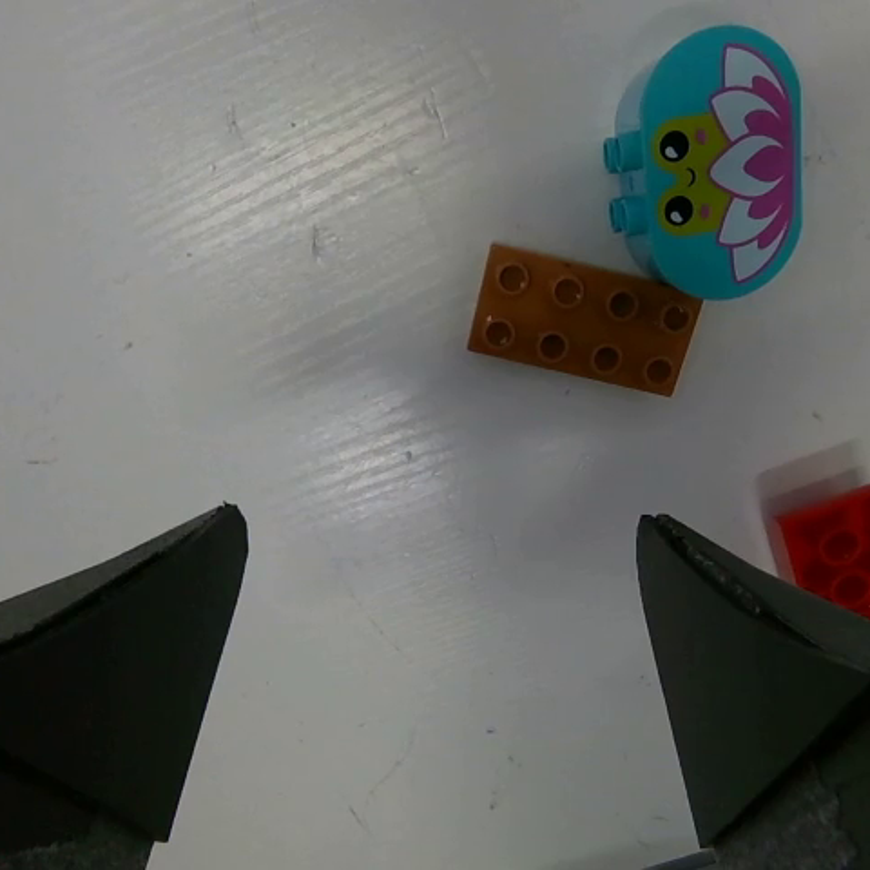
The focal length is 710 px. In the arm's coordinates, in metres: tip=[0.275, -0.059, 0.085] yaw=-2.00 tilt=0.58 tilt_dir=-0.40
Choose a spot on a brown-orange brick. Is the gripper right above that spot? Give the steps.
Brown-orange brick: at (582, 321)
Where the gripper would land: (454, 420)
Gap right in the picture ≈ 0.037 m
Gap up in the picture ≈ 0.034 m
Picture right, in the arm's axes = (cos(yaw), sin(yaw)) = (cos(-2.00), sin(-2.00)) = (-0.416, -0.909)
Picture up, in the arm's axes = (-sin(yaw), cos(yaw)) = (0.909, -0.416)
Move = gap right · picture right + gap up · picture up = 0.037 · (-0.416, -0.909) + 0.034 · (0.909, -0.416) = (0.016, -0.048) m
New position = tip + move = (0.275, -0.059) + (0.016, -0.048) = (0.291, -0.107) m
Length of the move = √(0.016² + (-0.048)²) = 0.051 m
Lined up (within 0.02 m)? 0.051 ≥ 0.02, so no
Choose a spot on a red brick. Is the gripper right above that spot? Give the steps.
Red brick: at (845, 557)
Where the gripper would land: (454, 420)
Gap right in the picture ≈ 0.121 m
Gap up in the picture ≈ -0.036 m
Picture right, in the arm's axes = (cos(yaw), sin(yaw)) = (cos(-2.00), sin(-2.00)) = (-0.416, -0.909)
Picture up, in the arm's axes = (-sin(yaw), cos(yaw)) = (0.909, -0.416)
Move = gap right · picture right + gap up · picture up = 0.121 · (-0.416, -0.909) + (-0.036) · (0.909, -0.416) = (-0.083, -0.095) m
New position = tip + move = (0.275, -0.059) + (-0.083, -0.095) = (0.192, -0.154) m
Length of the move = √((-0.083)² + (-0.095)²) = 0.126 m
Lined up (within 0.02 m)? 0.126 ≥ 0.02, so no
